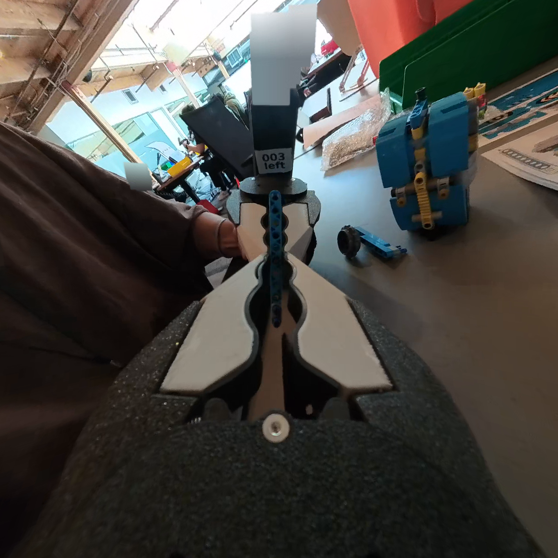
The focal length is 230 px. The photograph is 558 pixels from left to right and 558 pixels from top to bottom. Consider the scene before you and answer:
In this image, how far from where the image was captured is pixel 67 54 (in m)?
4.065

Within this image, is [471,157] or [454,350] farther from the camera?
[471,157]

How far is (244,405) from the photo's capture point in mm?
225

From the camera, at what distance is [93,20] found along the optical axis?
3.691 meters

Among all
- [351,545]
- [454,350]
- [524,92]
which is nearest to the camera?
[351,545]

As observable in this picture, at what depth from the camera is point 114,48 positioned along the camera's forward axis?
4577mm

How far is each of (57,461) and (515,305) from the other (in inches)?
16.67

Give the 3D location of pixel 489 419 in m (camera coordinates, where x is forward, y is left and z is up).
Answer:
(0.138, -0.124, -0.082)

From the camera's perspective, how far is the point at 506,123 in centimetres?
31.7

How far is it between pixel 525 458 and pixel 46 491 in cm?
37.8

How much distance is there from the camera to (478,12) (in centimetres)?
45.4

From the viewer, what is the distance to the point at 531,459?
0.394 ft

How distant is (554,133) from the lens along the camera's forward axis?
10.11 inches

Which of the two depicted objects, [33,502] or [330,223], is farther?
[330,223]

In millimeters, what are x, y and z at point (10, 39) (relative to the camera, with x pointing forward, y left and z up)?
(3474, 3987, 3547)

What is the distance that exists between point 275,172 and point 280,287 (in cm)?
17.5

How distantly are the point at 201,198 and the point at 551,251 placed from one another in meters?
4.542

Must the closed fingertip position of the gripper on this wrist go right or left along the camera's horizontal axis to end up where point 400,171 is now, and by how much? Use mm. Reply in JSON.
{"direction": "right", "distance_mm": 109}

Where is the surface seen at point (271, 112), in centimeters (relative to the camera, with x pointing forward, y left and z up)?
(21.0, 0.7, 14.9)

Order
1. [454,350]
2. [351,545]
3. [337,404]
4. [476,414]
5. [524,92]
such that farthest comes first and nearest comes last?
[524,92] → [454,350] → [476,414] → [337,404] → [351,545]

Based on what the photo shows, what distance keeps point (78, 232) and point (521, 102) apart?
2.110ft

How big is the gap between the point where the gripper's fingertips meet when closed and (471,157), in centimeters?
18.8

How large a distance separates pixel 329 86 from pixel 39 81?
19.522 ft

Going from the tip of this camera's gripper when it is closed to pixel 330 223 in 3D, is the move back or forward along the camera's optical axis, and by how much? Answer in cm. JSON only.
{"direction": "forward", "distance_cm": 22.5}

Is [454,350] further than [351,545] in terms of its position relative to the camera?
Yes

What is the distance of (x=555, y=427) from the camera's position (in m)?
0.123

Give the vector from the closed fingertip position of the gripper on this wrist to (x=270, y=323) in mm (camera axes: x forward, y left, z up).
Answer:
(137, 10, -70)
